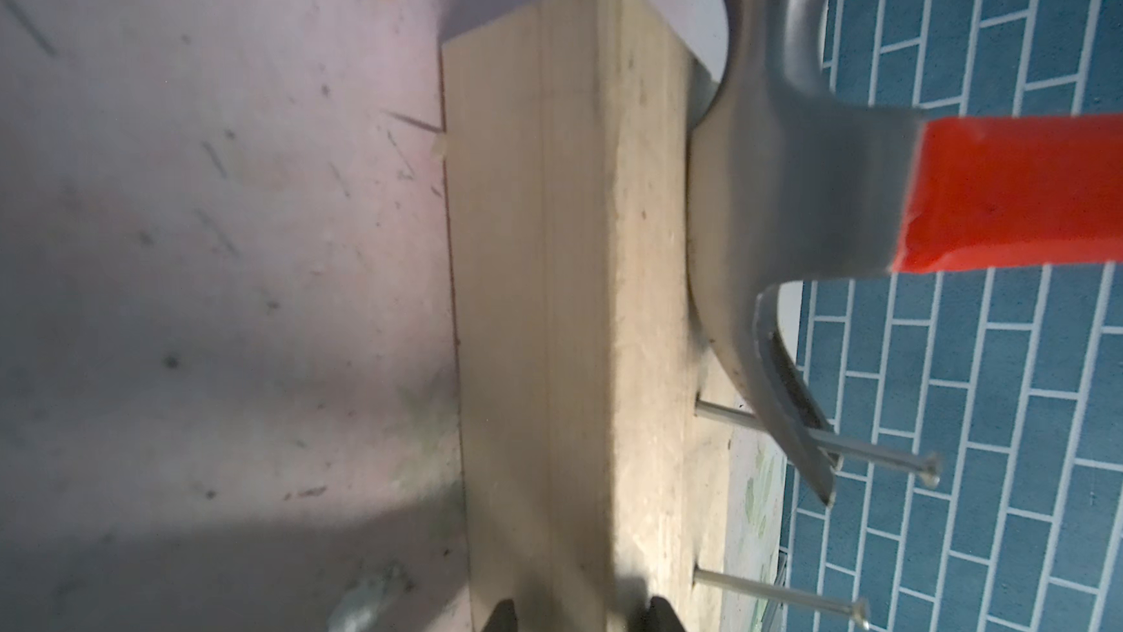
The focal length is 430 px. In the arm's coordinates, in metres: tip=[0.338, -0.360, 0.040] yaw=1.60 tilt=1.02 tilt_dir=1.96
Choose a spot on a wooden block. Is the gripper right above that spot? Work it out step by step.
Wooden block: pixel (563, 281)
Going straight down, the gripper lands at: (580, 605)
Gap right in the picture ≈ -0.010 m
Gap up in the picture ≈ 0.065 m
Picture right, in the arm's axes = (cos(yaw), sin(yaw)) = (cos(1.60), sin(1.60)) = (-0.029, 1.000)
Picture up, in the arm's axes = (-sin(yaw), cos(yaw)) = (-1.000, -0.029)
Move = gap right · picture right + gap up · picture up = -0.010 · (-0.029, 1.000) + 0.065 · (-1.000, -0.029) = (-0.065, -0.012) m
Target = tip + move = (0.338, -0.360) + (-0.065, -0.012) = (0.273, -0.372) m
Length of the move = √((-0.065)² + (-0.012)²) = 0.066 m
Lined up (within 0.02 m)? 0.066 ≥ 0.02, so no
